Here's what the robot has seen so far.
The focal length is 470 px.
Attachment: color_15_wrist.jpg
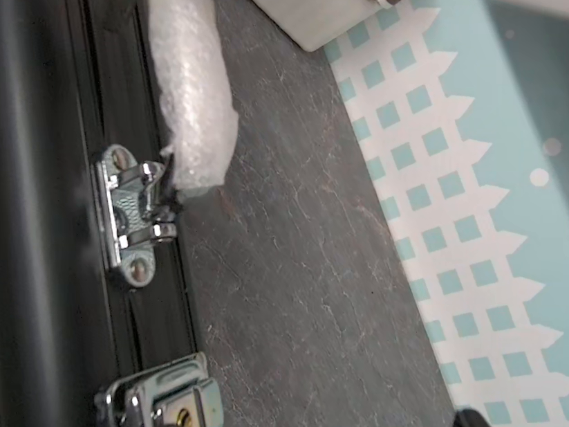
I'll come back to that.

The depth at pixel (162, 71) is 10 cm.
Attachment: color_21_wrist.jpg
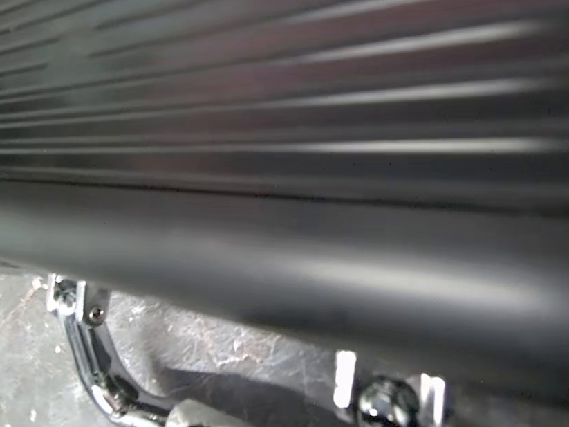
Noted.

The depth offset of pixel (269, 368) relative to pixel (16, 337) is -8 cm.
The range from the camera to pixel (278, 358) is 12 cm.
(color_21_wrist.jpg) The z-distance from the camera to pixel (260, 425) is 12 cm.
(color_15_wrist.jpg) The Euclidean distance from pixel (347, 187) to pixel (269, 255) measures 18 cm.
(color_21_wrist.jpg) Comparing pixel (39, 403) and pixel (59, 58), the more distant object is pixel (39, 403).
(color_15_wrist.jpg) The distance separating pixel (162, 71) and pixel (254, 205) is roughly 37 cm.
